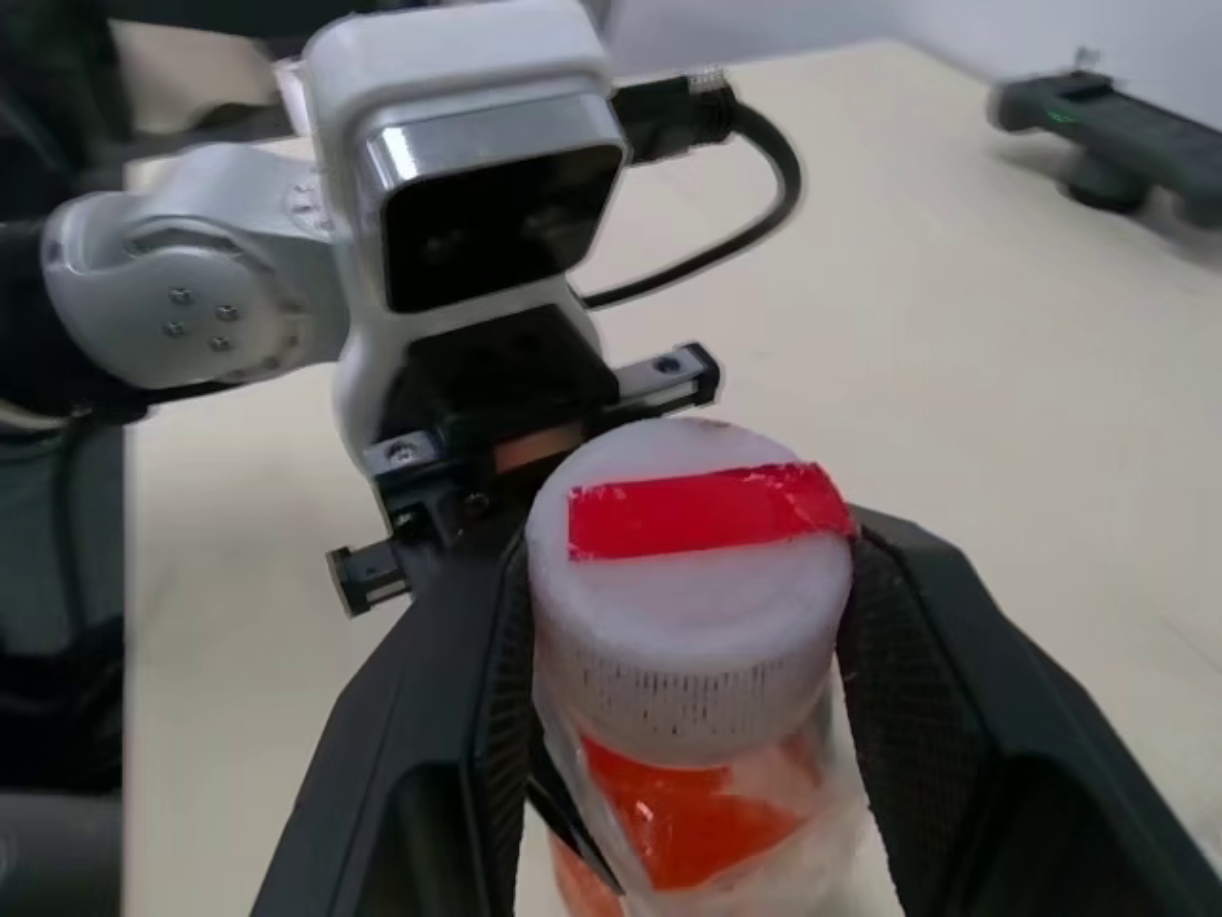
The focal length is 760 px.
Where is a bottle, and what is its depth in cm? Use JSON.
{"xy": [690, 545], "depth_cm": 8.4}
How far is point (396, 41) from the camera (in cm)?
10.7
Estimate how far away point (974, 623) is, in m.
0.069
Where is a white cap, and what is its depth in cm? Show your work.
Pixel: (684, 660)
Endpoints: (533, 592), (846, 592)
Size in the image = 846 - 533 = 313 px
Physical size ≈ 3.4 cm
Distance = focal length · physical size / size in the image = 760 · 3.4 / 313 = 8.3 cm
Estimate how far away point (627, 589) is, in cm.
8.1
